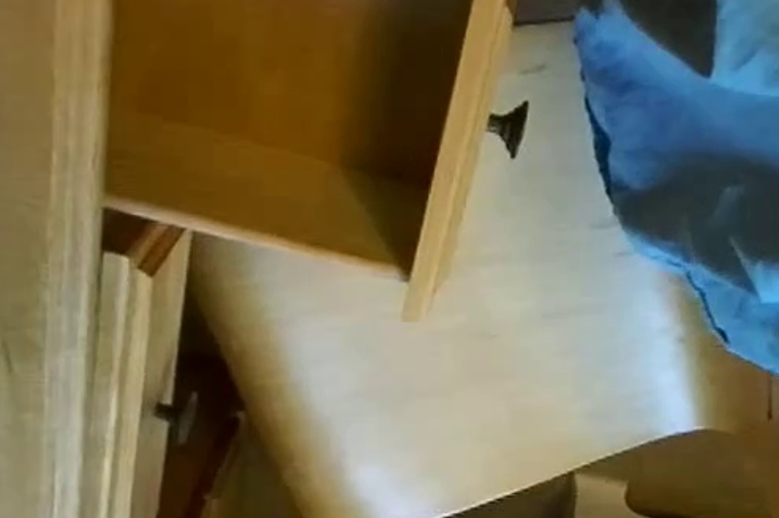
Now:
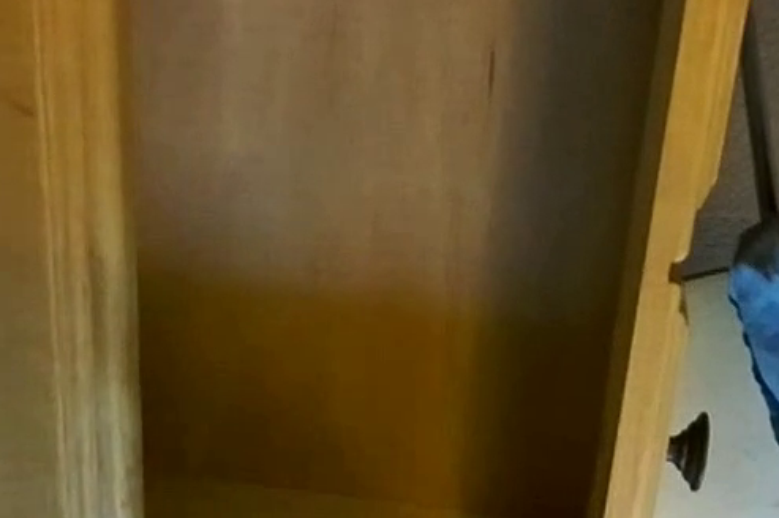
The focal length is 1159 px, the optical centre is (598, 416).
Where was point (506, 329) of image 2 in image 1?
[384, 19]
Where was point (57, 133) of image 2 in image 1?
out of view
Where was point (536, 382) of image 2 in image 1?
[404, 66]
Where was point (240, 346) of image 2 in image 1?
[175, 3]
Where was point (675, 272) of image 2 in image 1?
out of view
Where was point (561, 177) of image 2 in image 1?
out of view
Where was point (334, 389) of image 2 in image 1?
[246, 49]
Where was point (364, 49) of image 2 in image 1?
out of view
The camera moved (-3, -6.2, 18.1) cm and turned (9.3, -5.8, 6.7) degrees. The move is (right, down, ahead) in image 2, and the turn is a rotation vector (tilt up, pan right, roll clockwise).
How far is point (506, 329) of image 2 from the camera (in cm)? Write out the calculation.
Match in image 1: (384, 19)
Lens distortion: small
Corrected for the turn = (384, 19) rotated by (-9.3, 5.8, -6.7) degrees = (478, 243)
Disparity in y = 243 - 329 = -86 px
Pixels from centre = 243 - 416 = -173 px
Depth = (focal length * move down - pixels from centre * move ahead) / disparity = (1159 * (-6.2) - (-173) * 18.1) / (-86) = (-7185.8 - (-3131.3)) / (-86) = -4054.5 / (-86) = 47.1 cm
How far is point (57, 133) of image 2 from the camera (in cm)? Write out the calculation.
Match in image 1: out of view, so can't triangulate
Depth by eye ~ 29.3 cm
